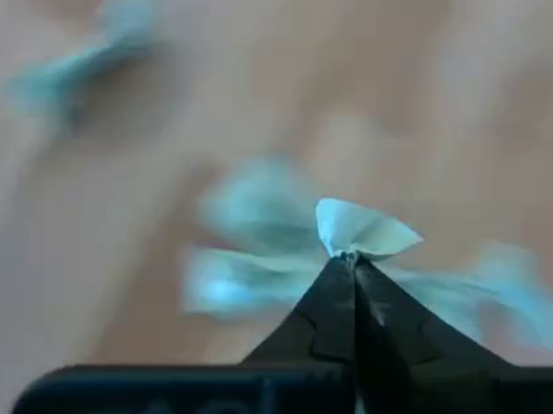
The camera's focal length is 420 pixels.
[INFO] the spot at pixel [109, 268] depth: 0.146 m
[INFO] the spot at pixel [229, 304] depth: 0.156 m
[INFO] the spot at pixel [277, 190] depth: 0.163 m
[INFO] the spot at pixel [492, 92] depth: 0.201 m
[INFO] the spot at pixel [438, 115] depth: 0.190 m
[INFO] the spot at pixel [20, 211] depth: 0.140 m
